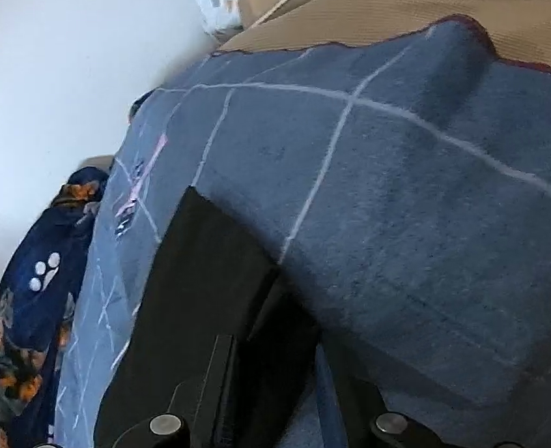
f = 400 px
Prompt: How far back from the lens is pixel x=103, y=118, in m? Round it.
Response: 0.68 m from the camera.

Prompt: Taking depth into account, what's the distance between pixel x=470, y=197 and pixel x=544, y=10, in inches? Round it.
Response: About 8 in.

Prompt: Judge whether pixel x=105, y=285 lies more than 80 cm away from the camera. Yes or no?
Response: no

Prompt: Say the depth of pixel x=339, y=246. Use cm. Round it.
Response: That's 13 cm.

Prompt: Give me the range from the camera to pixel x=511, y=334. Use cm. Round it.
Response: The depth is 9 cm.

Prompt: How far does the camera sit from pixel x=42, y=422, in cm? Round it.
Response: I'd estimate 55 cm.

